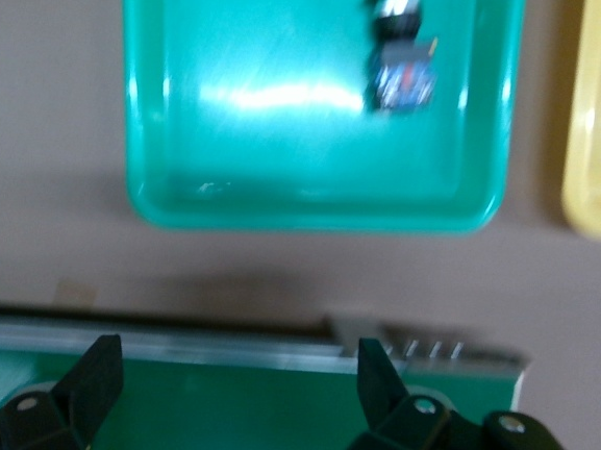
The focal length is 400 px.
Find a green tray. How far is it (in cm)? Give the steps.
Location: (252, 132)
Edges: (126, 90), (514, 90)
Span in pixels = 514 - 126 = 388 px
Actual span ~ 25.1 cm
Distance from the camera = focal length * actual span / span in pixels = 400 * 25.1 / 388 = 25.9 cm
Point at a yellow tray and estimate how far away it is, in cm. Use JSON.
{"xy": [583, 155], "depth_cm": 26.5}
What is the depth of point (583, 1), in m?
0.273
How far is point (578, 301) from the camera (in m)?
0.307
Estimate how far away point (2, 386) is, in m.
0.233
